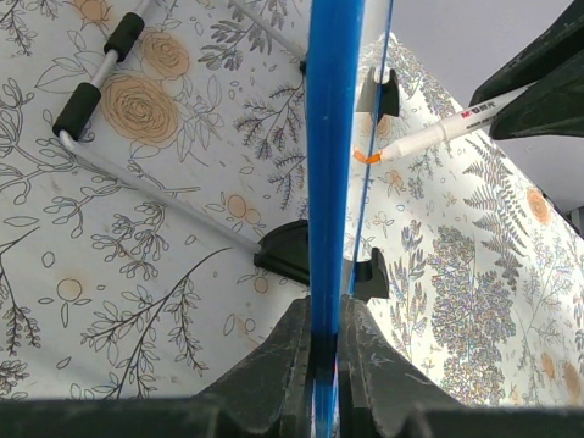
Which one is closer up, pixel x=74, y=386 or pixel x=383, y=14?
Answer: Pixel x=74, y=386.
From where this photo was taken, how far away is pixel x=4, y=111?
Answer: 21.8 centimeters.
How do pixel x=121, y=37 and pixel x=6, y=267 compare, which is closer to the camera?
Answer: Pixel x=6, y=267.
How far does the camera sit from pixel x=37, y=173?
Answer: 21.6 centimeters.
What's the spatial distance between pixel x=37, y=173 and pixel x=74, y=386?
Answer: 8.4 centimeters.
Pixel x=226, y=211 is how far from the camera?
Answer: 26.4 centimeters.
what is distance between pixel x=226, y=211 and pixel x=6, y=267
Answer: 10.0 centimeters.
